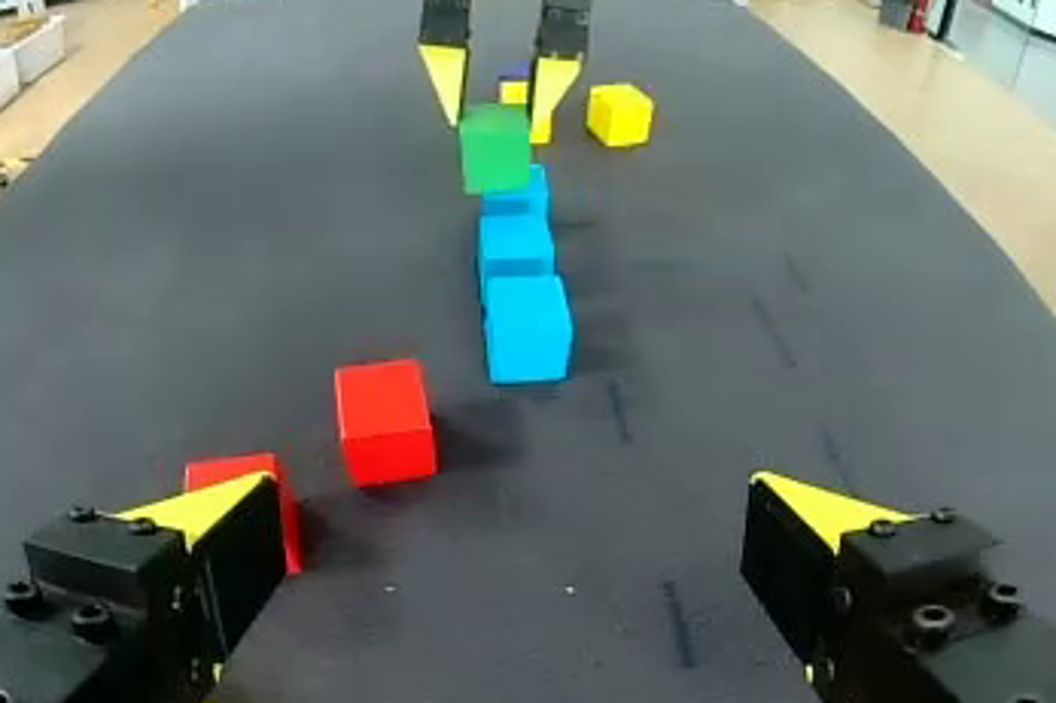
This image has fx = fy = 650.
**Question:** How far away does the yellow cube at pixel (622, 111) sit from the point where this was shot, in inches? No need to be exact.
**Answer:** around 16 in

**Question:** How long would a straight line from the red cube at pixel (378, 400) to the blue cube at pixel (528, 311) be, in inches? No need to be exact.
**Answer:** around 3 in

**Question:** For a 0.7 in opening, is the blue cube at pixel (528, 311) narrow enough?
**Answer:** no

